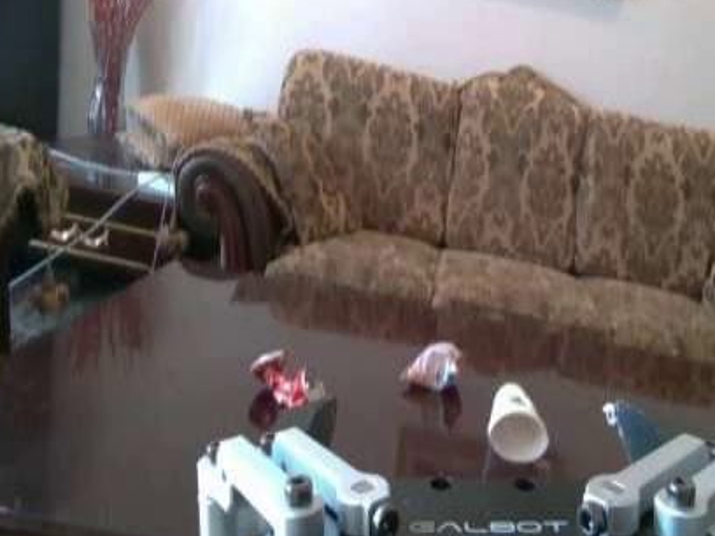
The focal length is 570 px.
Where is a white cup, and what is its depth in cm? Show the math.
Pixel: (517, 435)
Edges: (489, 439), (536, 413)
Size in pixels = √((536 - 489)² + (439 - 413)²) = 54 px
Physical size ≈ 7.6 cm
Depth = focal length · physical size / size in pixels = 570 · 7.6 / 54 = 80.2 cm
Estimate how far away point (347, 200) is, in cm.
229.7
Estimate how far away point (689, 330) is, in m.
1.837
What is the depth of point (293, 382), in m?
0.867
